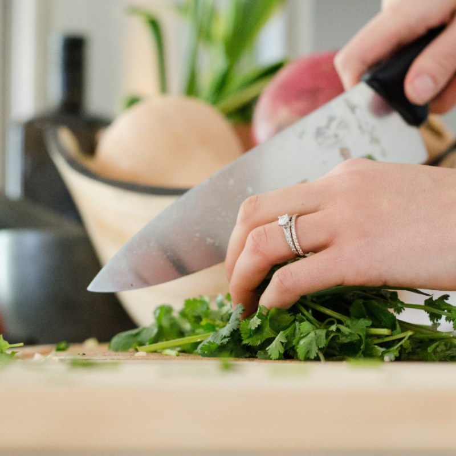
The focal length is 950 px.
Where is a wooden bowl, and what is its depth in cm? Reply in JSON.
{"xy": [122, 223], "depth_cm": 66.7}
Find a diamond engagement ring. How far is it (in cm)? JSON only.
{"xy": [290, 233], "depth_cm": 47.3}
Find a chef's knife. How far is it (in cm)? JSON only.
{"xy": [270, 171], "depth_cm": 55.5}
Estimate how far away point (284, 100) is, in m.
0.72
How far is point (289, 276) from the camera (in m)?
0.47
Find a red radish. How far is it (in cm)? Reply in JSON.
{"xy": [295, 94], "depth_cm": 72.0}
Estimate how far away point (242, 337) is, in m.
0.48
